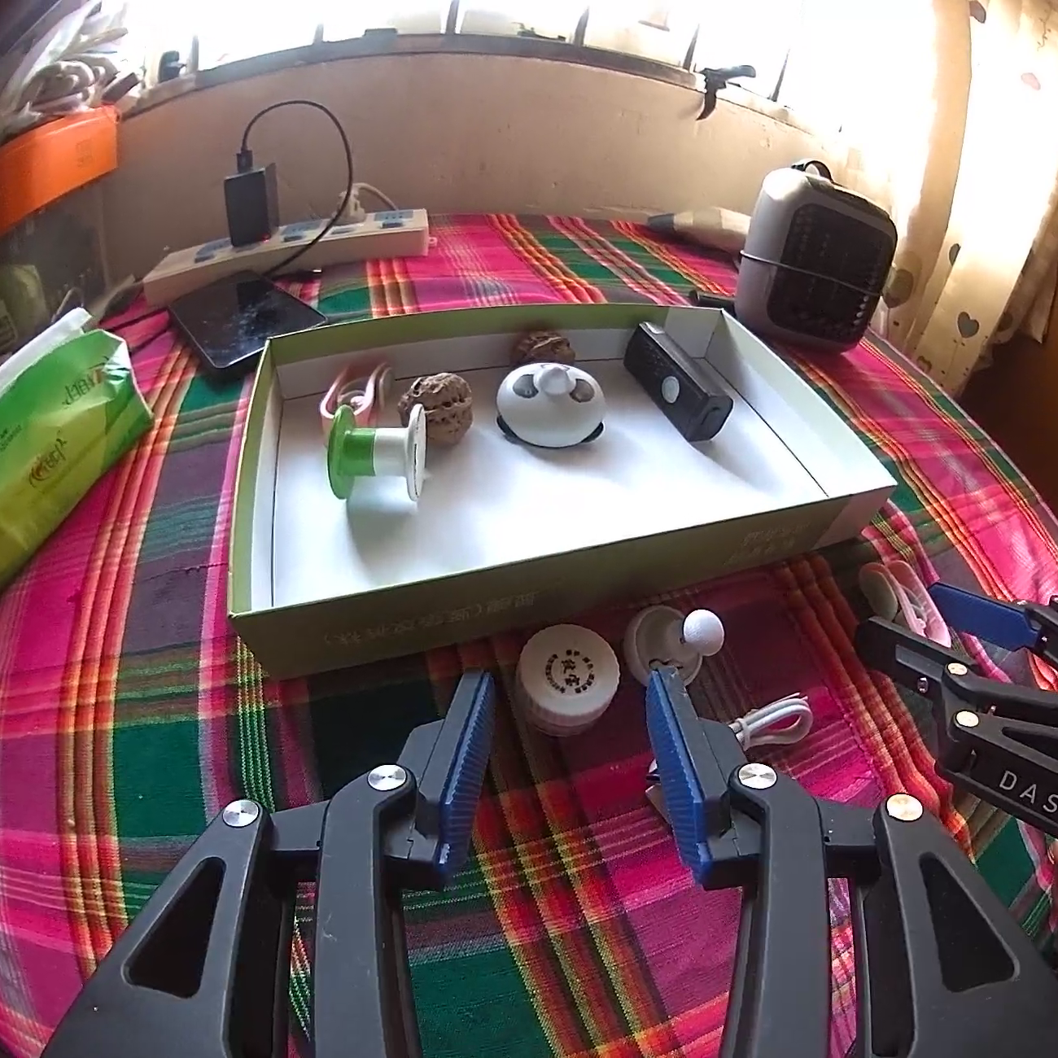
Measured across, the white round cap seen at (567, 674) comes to 2.8 cm.
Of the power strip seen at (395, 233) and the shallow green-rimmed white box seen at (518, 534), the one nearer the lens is the shallow green-rimmed white box.
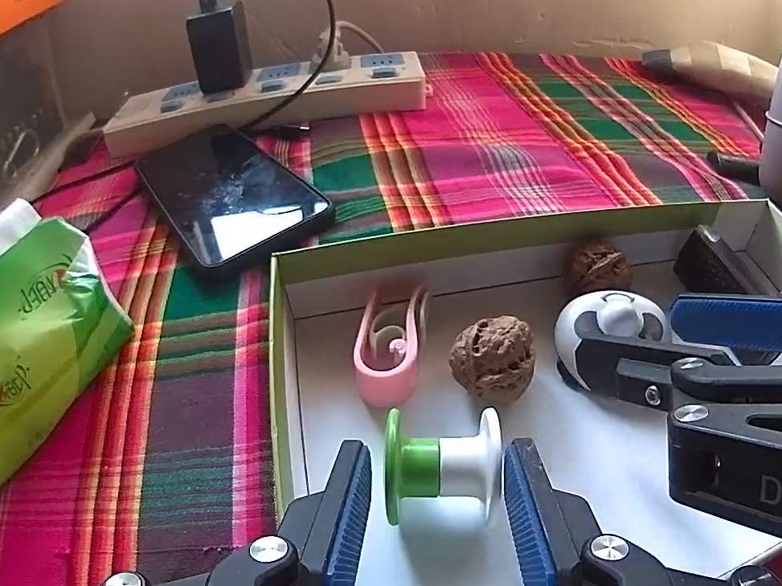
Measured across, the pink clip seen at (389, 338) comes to 2.2 cm.
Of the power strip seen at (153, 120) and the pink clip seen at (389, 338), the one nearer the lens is the pink clip.
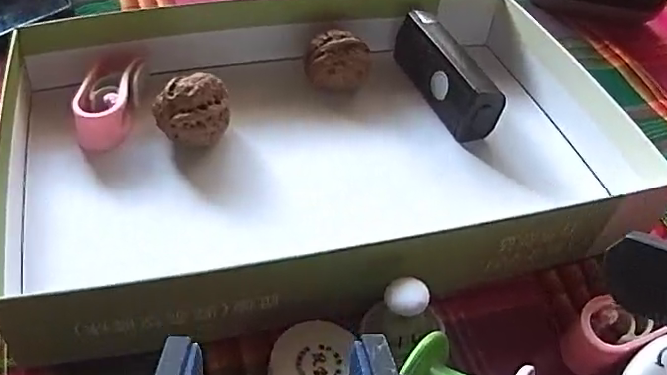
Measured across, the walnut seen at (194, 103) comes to 2.9 cm.
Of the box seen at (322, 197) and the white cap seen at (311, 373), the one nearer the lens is the white cap.
